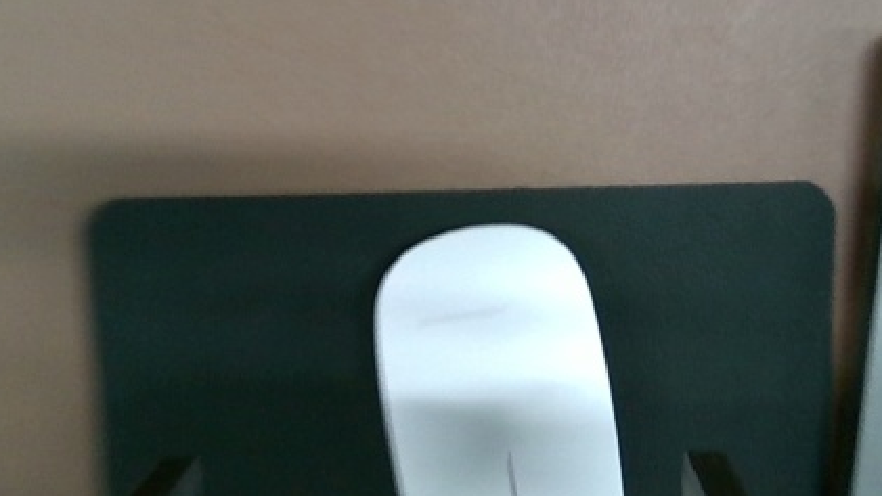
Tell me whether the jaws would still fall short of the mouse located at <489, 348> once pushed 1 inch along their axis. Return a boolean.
True
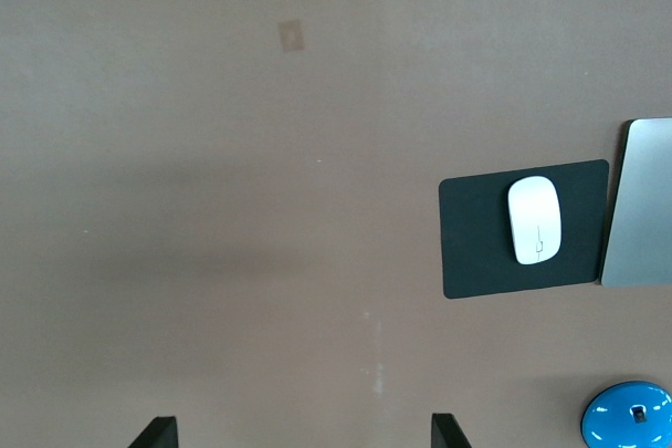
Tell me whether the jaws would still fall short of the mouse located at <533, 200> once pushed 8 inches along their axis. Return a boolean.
True
